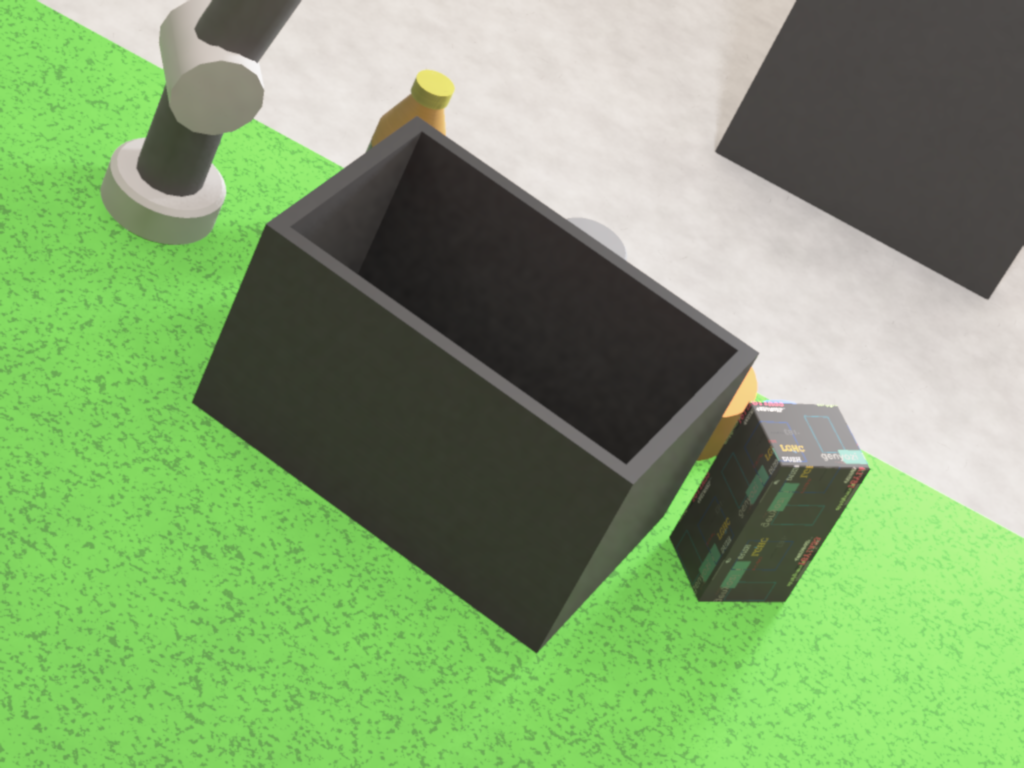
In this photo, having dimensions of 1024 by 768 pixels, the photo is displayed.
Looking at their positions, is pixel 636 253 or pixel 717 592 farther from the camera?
pixel 636 253

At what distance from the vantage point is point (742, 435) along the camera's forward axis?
1.963m

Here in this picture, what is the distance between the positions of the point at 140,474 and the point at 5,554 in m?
0.131

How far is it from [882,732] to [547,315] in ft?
1.246

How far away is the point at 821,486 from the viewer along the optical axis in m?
1.949

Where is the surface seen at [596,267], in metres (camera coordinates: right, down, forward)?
(0.060, -0.082, 1.976)

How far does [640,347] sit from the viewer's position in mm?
1988

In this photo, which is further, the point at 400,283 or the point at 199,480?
the point at 400,283

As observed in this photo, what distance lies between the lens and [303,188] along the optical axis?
86.01 inches

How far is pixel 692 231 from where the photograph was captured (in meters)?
4.020

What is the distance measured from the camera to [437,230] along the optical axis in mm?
2030

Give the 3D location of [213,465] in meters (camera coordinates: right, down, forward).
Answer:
(-0.205, 0.056, 1.923)

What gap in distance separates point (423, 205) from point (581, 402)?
0.600 feet

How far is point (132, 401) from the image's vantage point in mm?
1939

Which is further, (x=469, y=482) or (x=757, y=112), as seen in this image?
(x=757, y=112)

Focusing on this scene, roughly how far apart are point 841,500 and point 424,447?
0.307 meters

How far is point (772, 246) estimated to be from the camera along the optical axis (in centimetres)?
406.8
